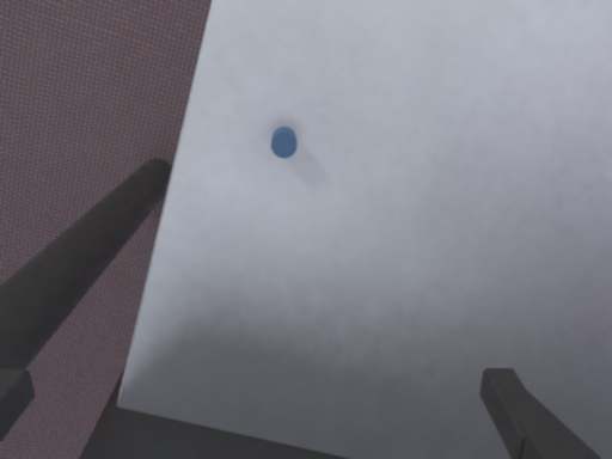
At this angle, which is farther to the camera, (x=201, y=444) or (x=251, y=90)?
(x=201, y=444)

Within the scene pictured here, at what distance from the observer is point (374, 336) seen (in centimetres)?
47.6

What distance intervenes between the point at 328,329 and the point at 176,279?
15.2 cm

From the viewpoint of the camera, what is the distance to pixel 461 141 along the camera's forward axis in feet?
1.35

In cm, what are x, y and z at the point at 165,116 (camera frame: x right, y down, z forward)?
(-35.2, -28.3, 122.0)

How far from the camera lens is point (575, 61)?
39.2cm

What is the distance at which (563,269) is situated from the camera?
1.505 feet

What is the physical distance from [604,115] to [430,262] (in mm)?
189

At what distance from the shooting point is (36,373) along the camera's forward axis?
4.832ft

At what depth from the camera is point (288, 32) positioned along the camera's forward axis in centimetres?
37.6

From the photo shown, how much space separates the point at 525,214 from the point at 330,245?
0.581ft

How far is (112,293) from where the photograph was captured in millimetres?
1388

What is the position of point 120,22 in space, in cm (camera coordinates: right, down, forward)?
(-43.5, -48.6, 113.9)

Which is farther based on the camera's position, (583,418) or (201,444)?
(583,418)

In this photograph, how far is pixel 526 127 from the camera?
1.343ft

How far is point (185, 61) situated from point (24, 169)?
0.51 meters

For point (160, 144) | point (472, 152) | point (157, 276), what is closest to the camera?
point (472, 152)

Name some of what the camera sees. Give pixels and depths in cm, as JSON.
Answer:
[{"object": "cap", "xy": [283, 142], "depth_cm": 37.8}]
